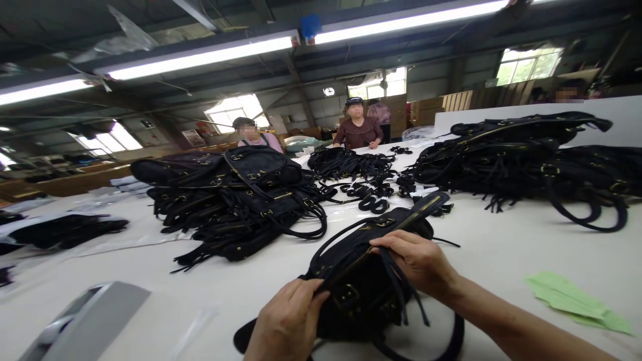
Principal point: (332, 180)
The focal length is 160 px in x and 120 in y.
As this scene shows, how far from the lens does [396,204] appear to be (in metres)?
0.595

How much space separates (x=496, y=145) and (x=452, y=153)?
0.117 m

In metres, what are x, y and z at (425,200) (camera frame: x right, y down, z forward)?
(0.202, 0.057, 0.342)

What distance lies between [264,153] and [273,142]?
3.108 ft

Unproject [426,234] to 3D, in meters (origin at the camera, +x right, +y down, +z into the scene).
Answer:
(0.183, 0.140, 0.305)

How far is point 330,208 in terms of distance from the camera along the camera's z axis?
0.663 m

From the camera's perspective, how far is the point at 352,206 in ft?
2.091

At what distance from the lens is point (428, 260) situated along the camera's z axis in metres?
0.196

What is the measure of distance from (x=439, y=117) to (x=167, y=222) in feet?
6.932

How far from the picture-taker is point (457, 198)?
0.588 metres

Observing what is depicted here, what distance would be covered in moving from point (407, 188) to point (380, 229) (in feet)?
1.326

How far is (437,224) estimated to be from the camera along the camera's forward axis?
0.483 metres

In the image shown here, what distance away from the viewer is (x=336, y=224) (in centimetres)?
56.0

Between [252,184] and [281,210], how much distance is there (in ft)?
0.520

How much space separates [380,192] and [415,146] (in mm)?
974

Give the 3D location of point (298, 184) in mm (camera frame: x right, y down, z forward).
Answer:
(-143, 25, 668)

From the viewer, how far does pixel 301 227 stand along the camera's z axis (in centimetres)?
55.2

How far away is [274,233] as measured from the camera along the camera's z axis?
0.525 m
